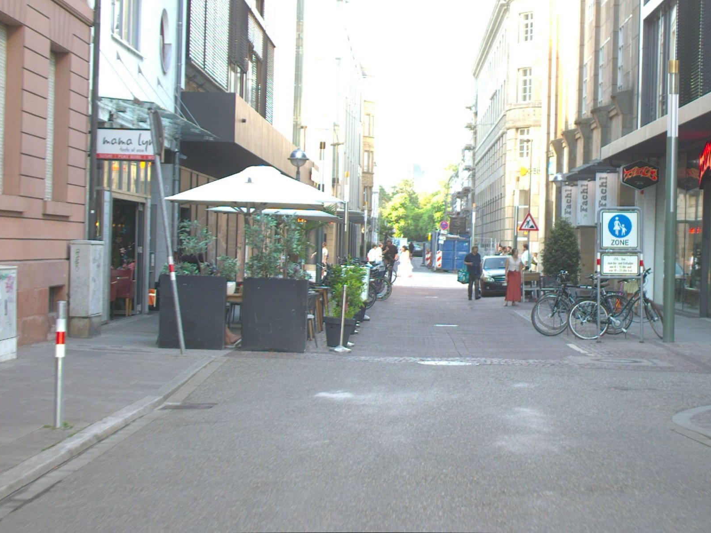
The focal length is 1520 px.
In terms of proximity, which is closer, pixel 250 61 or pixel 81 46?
pixel 81 46

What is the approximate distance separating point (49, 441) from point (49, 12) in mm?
9689

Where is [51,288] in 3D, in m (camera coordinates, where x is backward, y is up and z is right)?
(-20.20, -0.29, -4.04)

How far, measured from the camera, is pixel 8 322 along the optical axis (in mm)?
16921

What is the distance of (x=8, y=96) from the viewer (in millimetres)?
17989

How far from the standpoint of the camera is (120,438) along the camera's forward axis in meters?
12.3

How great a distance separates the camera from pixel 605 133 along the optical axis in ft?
172

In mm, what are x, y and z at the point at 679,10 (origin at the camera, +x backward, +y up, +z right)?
(-37317, 6239, 7939)

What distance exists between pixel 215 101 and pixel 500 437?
20.5 meters

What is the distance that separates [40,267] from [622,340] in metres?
10.9

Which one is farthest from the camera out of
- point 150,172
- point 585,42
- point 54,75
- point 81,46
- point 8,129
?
point 585,42

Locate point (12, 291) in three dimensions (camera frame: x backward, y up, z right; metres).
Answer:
(-17.10, -0.28, -3.85)

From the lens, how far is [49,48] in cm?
1986

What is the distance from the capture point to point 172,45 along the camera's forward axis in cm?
2969

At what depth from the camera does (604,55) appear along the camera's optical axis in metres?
55.8

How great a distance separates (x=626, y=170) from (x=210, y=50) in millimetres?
16086

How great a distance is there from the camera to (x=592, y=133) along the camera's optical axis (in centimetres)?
5631

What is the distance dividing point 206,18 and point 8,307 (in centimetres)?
1684

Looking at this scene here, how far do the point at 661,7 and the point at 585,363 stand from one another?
21047 millimetres

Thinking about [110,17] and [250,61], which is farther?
[250,61]

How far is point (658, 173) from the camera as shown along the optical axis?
123ft

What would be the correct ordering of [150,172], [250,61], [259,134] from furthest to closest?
[250,61] → [259,134] → [150,172]

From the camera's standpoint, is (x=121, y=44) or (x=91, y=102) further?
(x=121, y=44)
